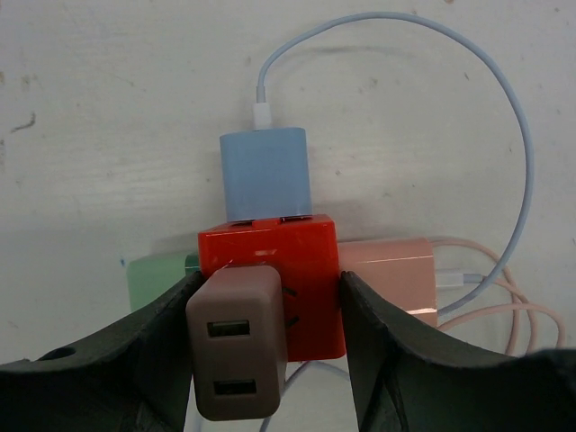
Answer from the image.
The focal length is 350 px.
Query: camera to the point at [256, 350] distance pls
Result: 4.0 in.
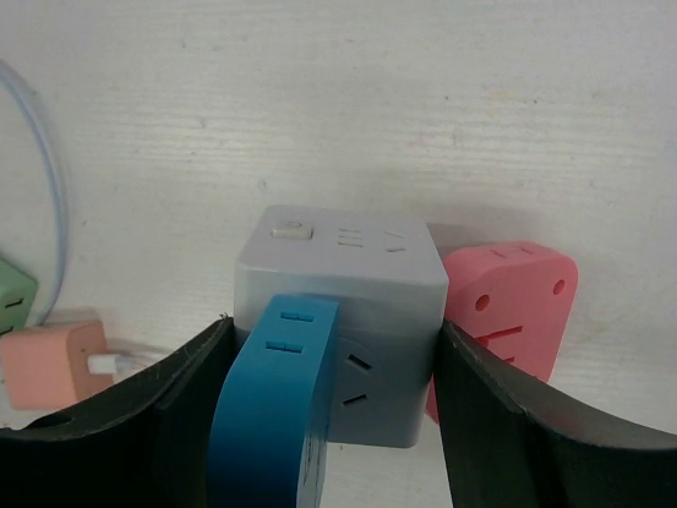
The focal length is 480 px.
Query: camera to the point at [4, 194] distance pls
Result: 10.1 in.
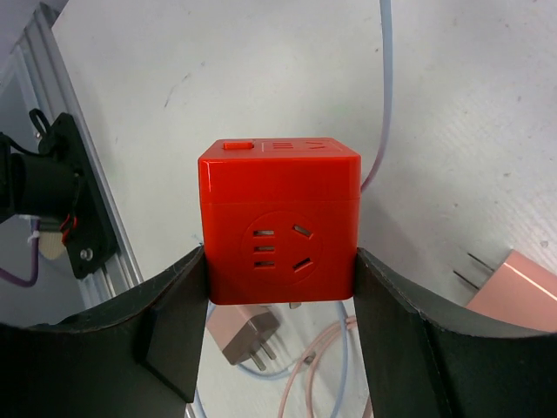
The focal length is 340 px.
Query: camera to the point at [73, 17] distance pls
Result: 17.4 in.
